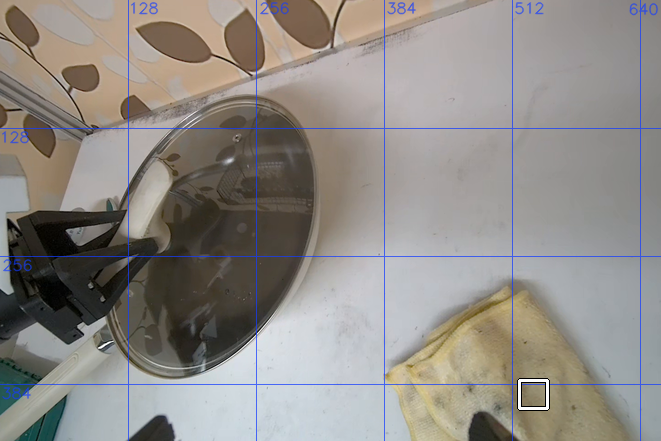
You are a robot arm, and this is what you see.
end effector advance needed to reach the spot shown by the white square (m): 0.11
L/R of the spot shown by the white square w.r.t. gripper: right
